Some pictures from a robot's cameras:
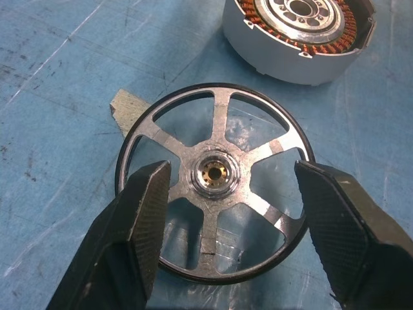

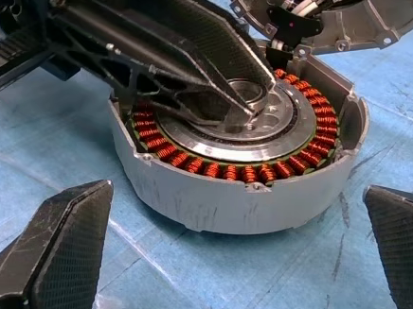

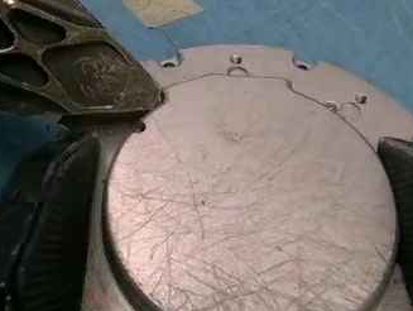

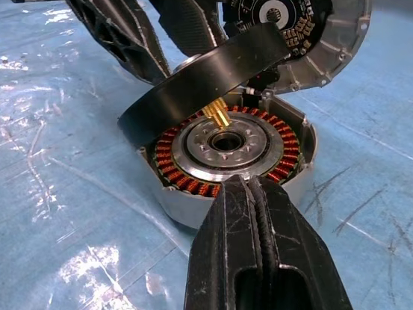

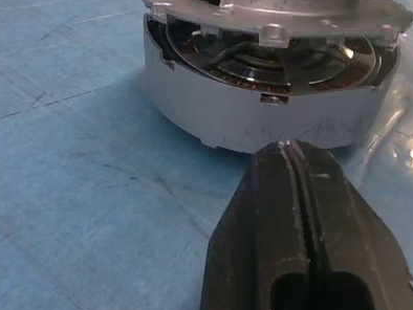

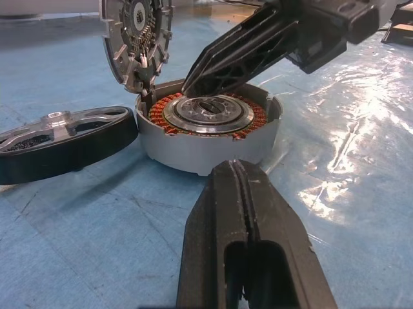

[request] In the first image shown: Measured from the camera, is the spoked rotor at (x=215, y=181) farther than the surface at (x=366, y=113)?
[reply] no
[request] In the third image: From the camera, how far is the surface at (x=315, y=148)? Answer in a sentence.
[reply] The surface at (x=315, y=148) is at a depth of 0.100 m.
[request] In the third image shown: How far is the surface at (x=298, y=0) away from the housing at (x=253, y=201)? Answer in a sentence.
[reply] The direct distance between the surface at (x=298, y=0) and the housing at (x=253, y=201) works out to 0.130 m.
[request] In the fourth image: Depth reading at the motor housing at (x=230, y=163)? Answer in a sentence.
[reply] The range from the camera to the motor housing at (x=230, y=163) is 0.136 m.
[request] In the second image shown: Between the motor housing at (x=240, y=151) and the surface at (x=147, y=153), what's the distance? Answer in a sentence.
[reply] The straight-line distance between the motor housing at (x=240, y=151) and the surface at (x=147, y=153) is 0.031 m.
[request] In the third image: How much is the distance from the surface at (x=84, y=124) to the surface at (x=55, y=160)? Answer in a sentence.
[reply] The vector from the surface at (x=84, y=124) to the surface at (x=55, y=160) has a length of 0.021 m.
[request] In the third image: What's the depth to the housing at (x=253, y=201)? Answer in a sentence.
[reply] In camera coordinates, the housing at (x=253, y=201) has a depth of 0.092 m.
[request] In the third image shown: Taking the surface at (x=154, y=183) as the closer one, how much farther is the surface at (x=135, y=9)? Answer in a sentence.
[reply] Seen from the camera, the surface at (x=135, y=9) lies further off than the surface at (x=154, y=183) by about 0.091 m.
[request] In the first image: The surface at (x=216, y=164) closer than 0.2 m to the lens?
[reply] yes
